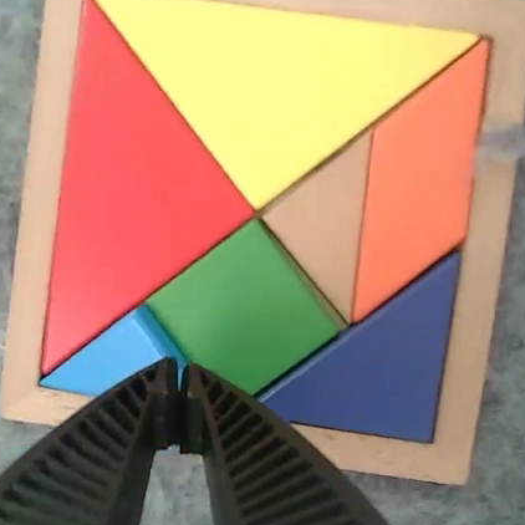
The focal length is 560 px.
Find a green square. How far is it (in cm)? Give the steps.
Position in the image: (241, 304)
Edge pixels: (187, 358), (301, 271)
Size in pixels = sqrt((301 - 187)**2 + (358 - 271)**2) = 143 px
Physical size ~ 3.9 cm
Depth = focal length * physical size / size in pixels = 560 * 3.9 / 143 = 15.3 cm
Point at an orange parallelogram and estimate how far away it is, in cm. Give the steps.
Position in the image: (422, 192)
Edge pixels: (368, 175), (471, 187)
Size in pixels = sqrt((471 - 368)**2 + (187 - 175)**2) = 104 px
Physical size ~ 2.7 cm
Depth = focal length * physical size / size in pixels = 560 * 2.7 / 104 = 14.5 cm
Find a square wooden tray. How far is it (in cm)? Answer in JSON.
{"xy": [489, 240], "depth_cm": 14.9}
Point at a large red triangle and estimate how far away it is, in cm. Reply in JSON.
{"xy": [130, 215], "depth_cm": 15.4}
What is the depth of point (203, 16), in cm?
15.2
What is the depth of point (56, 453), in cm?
9.9
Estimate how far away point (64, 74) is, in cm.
15.3
